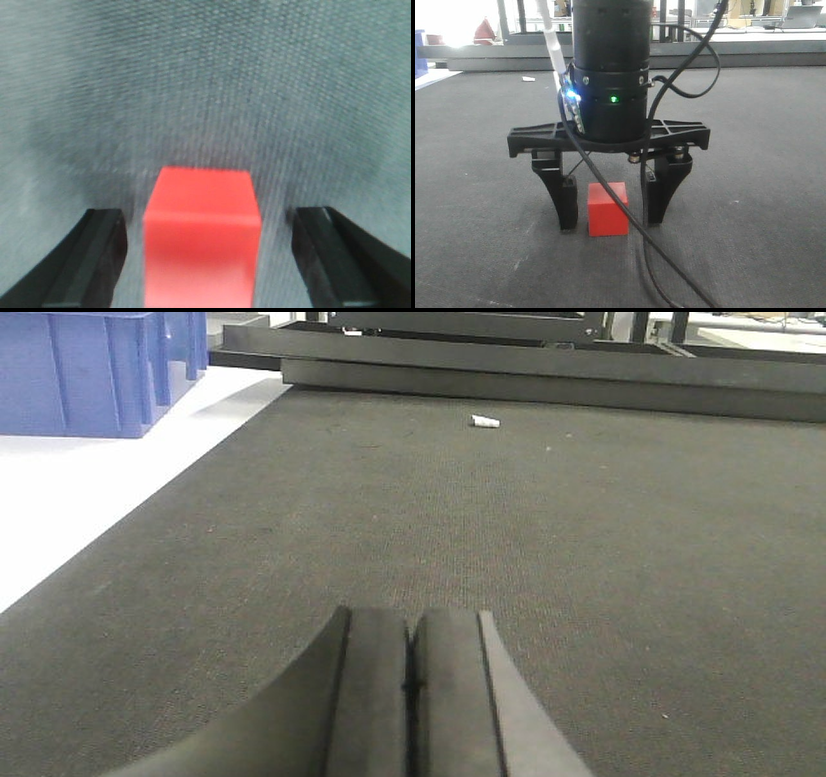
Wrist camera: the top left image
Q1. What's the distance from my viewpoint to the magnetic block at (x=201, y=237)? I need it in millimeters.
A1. 90 millimeters

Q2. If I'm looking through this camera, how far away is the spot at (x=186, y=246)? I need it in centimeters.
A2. 9.1 centimeters

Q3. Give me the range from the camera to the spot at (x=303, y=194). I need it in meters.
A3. 0.113 meters

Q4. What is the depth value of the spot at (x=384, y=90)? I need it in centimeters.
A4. 10.2 centimeters

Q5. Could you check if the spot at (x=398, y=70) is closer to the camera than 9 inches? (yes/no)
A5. yes

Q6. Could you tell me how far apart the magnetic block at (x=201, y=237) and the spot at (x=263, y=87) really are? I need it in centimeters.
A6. 5.1 centimeters

